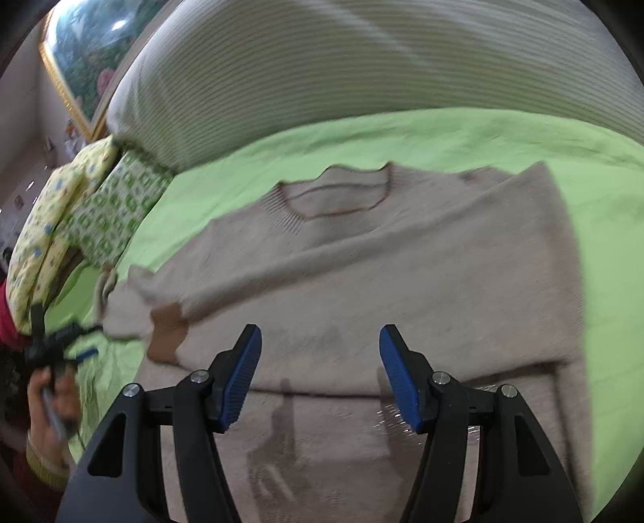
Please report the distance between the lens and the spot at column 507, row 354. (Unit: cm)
10.6 cm
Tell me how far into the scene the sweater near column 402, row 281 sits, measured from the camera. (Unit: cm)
16.6 cm
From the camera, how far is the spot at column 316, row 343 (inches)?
6.5 in
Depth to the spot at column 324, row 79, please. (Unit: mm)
252 mm
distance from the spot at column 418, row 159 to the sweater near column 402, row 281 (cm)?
14.0 cm
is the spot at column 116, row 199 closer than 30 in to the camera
yes
